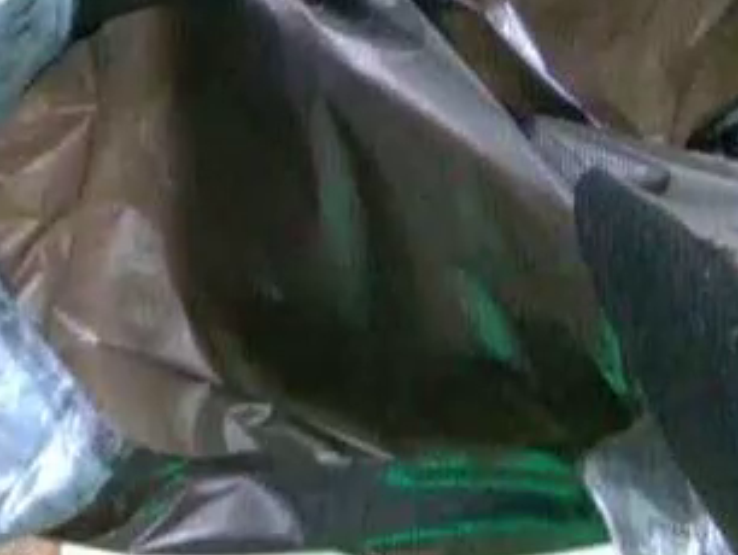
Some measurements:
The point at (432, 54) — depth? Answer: The point at (432, 54) sits about 0.129m away.
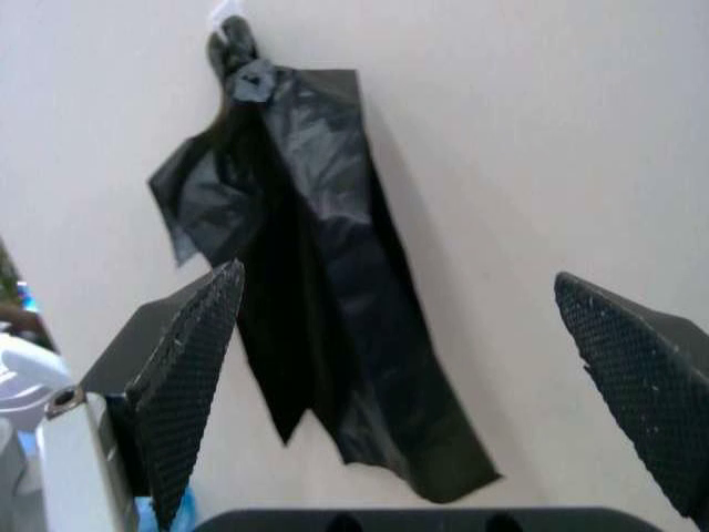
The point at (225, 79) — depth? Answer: The point at (225, 79) sits about 0.465m away.
